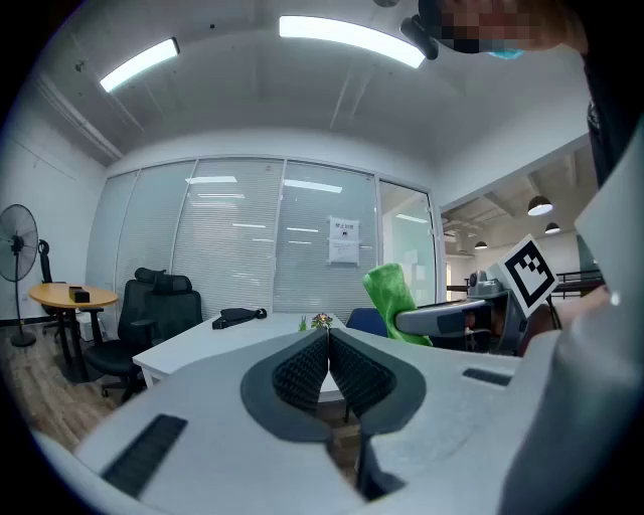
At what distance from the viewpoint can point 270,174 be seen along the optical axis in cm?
146.3

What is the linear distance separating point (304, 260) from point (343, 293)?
504 mm

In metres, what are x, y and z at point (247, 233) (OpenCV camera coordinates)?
(-0.726, -0.193, 1.346)

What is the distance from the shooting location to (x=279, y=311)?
132.7 cm

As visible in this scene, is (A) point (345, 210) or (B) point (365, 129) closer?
(A) point (345, 210)

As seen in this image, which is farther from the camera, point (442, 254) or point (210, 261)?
point (442, 254)

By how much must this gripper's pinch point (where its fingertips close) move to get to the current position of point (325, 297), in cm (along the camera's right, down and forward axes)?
(1.2, 36.1, 131.1)

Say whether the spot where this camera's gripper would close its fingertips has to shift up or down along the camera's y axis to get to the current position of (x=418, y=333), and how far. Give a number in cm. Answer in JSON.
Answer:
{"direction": "down", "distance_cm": 3.6}

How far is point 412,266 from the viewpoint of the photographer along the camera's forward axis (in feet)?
5.687

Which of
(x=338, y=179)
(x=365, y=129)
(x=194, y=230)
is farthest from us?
(x=365, y=129)

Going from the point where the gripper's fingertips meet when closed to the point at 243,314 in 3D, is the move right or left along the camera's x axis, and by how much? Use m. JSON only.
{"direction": "left", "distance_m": 0.632}

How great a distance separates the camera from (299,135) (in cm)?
157.7

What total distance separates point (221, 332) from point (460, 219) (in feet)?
14.543

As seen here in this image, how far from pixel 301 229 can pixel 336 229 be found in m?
0.354

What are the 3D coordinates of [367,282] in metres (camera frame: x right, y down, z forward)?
(0.059, 0.038, 0.196)

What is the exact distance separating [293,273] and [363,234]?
82.7cm

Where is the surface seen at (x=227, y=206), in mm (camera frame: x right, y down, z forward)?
(-956, -476, 1337)

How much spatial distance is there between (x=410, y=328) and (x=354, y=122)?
8.522 ft

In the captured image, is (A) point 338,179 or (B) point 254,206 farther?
(A) point 338,179

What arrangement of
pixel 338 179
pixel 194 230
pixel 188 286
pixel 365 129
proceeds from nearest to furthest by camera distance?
pixel 188 286, pixel 194 230, pixel 338 179, pixel 365 129

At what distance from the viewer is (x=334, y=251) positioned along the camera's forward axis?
148.5 centimetres

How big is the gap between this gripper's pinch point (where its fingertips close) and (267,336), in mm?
847

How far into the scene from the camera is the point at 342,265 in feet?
4.890

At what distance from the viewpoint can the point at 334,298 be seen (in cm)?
143.5

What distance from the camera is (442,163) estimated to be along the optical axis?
5.819ft

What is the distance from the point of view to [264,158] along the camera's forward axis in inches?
57.33

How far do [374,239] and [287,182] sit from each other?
1119mm
